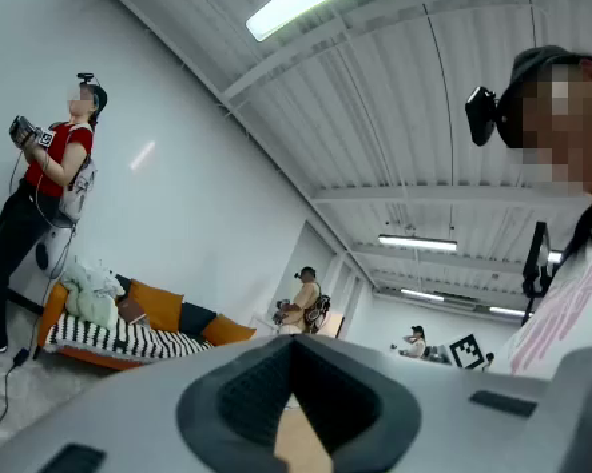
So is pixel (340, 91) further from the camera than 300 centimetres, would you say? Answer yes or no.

No.

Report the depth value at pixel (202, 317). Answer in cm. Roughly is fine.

About 187 centimetres.

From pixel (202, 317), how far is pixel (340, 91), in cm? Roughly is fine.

About 251 centimetres.

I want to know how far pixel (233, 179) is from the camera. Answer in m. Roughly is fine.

About 2.12 metres.

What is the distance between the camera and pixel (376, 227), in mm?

About 3294 millimetres.

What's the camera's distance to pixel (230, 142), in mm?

About 2033 millimetres.

